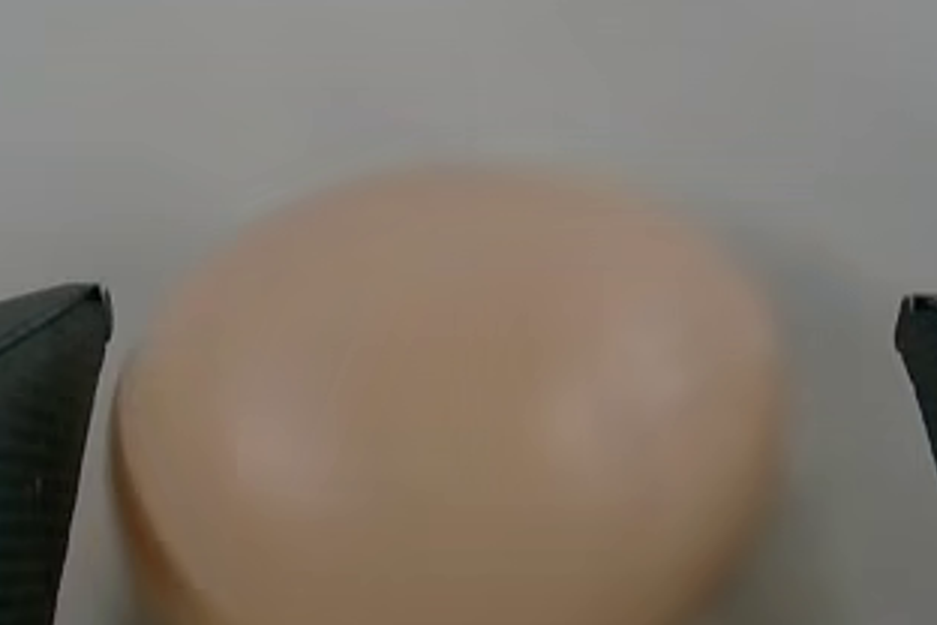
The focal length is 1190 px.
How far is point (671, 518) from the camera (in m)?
0.088
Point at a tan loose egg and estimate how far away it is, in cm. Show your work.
Location: (445, 431)
Endpoints: (115, 452), (776, 452)
Apparent span = 776 - 115 = 661 px
True span ≈ 5.1 cm
Distance = focal length × true span / apparent span = 1190 × 5.1 / 661 = 9.2 cm
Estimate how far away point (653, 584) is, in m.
0.087
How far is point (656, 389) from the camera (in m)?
0.091
